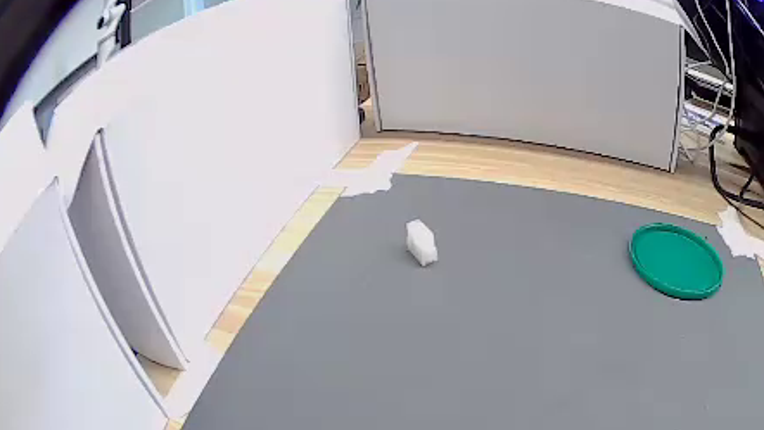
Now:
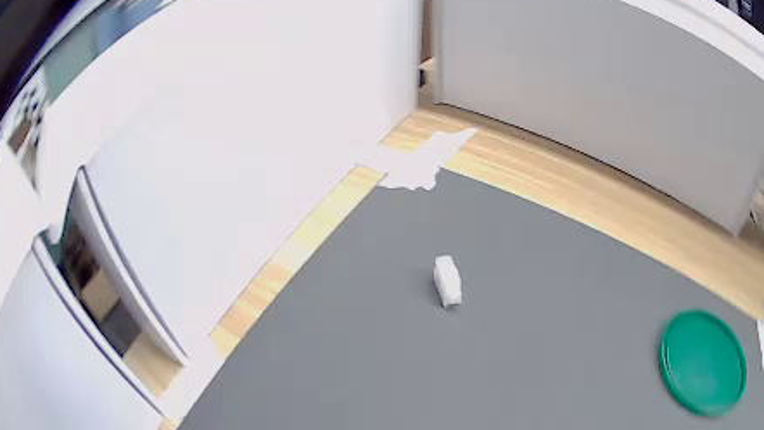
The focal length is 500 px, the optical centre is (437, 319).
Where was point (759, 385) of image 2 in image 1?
[737, 269]
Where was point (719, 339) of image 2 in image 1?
[685, 242]
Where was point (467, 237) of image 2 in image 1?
[432, 214]
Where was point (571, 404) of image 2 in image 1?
[566, 314]
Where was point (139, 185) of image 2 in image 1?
[143, 164]
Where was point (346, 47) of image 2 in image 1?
[295, 74]
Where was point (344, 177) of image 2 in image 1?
[309, 198]
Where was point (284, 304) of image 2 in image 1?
[275, 298]
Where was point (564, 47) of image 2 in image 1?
[478, 45]
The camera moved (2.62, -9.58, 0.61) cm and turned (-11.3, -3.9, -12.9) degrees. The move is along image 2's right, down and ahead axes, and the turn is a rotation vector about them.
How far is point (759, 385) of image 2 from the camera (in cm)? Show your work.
Match in image 1: (737, 269)
Lens distortion: too large to triangulate
Estimated depth ~ 29.9 cm
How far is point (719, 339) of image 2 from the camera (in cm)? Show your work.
Match in image 1: (685, 242)
Lens distortion: too large to triangulate
Estimated depth ~ 31.9 cm
